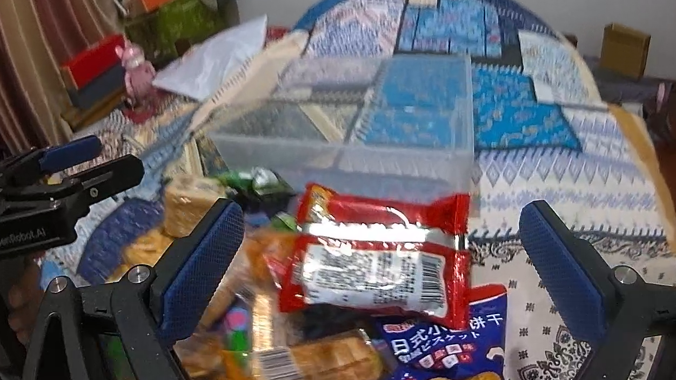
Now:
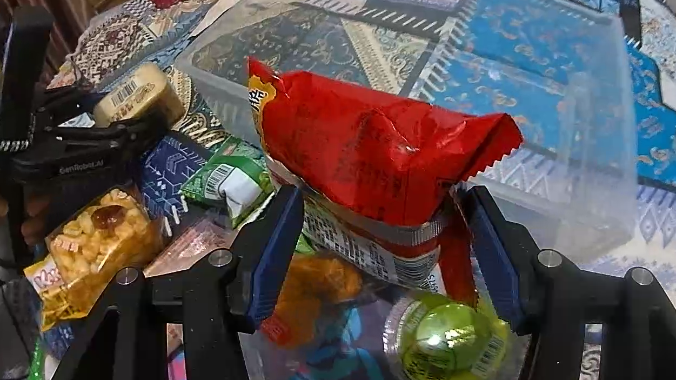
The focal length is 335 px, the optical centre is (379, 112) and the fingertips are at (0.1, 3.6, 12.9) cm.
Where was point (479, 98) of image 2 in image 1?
[394, 130]
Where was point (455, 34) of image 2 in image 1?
[374, 97]
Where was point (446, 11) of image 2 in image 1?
[367, 84]
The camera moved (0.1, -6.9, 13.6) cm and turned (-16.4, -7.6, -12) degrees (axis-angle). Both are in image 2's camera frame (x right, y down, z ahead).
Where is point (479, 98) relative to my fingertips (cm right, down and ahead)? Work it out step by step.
Match in image 1: (394, 130)
Lens distortion: small
Without the rotation = (394, 130) rotated by (16.4, 7.6, 12) degrees = (446, 41)
Disparity in y = 41 - 98 = -57 px
Pixels from centre = 41 - 112 = -71 px
Depth = (focal length * move down - pixels from centre * move ahead) / disparity = (335 * (-6.9) - (-71) * 13.6) / (-57) = (-2311.5 - (-965.6)) / (-57) = -1345.9 / (-57) = 23.6 cm
Right of the camera ≈ 7.2 cm
Down from the camera ≈ -1.0 cm
From the fingertips = (right, down, depth) - fingertips = (7.2, -1.0, 23.6) - (0.1, 3.6, 12.9) = (7.1, -4.6, 10.7) cm
Would the fingertips close on that exact spot? no
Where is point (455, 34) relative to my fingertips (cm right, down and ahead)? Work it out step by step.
Match in image 1: (374, 97)
Lens distortion: too large to triangulate
Estimated depth ≈ 28.2 cm
Right of the camera ≈ 6.6 cm
Down from the camera ≈ -6.8 cm
From the fingertips = (right, down, depth) - fingertips = (6.6, -6.8, 28.2) - (0.1, 3.6, 12.9) = (6.5, -10.4, 15.3) cm
Would the fingertips close on that exact spot? no
